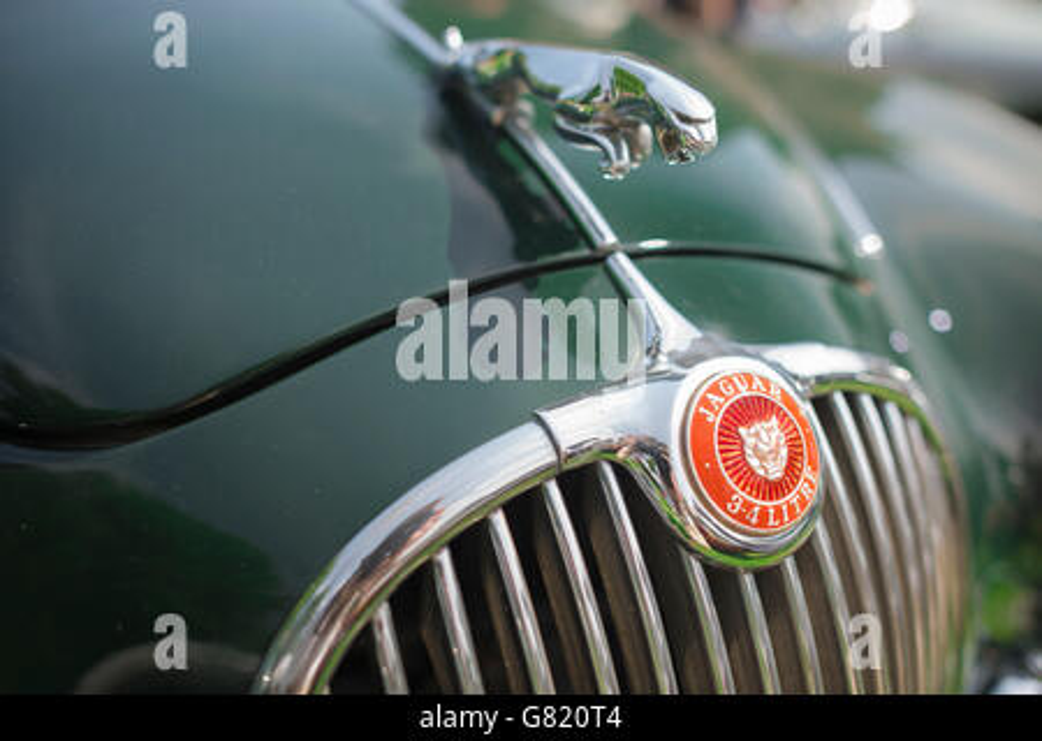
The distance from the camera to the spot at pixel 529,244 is 0.642 metres.
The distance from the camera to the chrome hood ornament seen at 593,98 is 0.636 metres.
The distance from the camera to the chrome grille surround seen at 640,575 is 0.584 metres.
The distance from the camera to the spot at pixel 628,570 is 0.585 metres.
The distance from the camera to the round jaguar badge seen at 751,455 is 0.596 metres.
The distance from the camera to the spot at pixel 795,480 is 0.603 metres.
